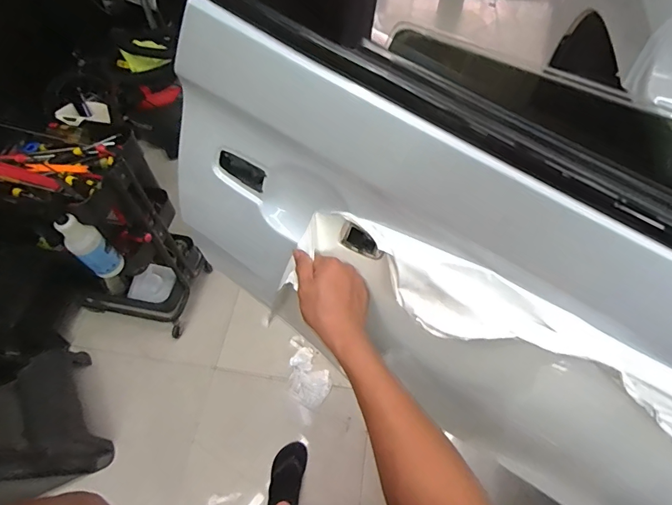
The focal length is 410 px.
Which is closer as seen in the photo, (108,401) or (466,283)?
(466,283)

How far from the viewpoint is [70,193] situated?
1.135 metres

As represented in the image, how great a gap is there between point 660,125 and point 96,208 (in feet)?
4.699

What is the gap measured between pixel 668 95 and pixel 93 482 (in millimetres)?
2000

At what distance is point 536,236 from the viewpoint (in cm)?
88.6

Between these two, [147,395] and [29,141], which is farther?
[147,395]

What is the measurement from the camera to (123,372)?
63.83 inches

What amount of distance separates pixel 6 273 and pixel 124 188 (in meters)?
0.848

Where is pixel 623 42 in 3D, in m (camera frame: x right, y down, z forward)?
(1.006, -0.732, 1.437)

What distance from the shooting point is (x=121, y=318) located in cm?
174.1

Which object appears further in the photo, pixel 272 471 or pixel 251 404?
pixel 251 404

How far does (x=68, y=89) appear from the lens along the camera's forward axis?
1482 millimetres

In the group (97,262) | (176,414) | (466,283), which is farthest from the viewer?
(176,414)

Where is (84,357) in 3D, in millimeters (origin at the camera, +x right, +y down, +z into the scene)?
(-1024, 426, 1672)

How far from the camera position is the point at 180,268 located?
65.89 inches

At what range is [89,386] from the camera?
5.176 feet

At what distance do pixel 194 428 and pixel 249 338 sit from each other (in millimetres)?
377

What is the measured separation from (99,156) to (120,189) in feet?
0.557

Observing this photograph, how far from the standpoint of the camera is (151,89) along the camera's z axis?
6.522 ft

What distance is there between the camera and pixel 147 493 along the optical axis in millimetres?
1372

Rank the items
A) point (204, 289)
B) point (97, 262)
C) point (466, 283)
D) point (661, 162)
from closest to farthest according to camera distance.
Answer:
point (466, 283), point (661, 162), point (97, 262), point (204, 289)

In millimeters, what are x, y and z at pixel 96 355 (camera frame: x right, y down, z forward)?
(-963, 412, 1653)

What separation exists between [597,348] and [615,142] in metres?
0.872
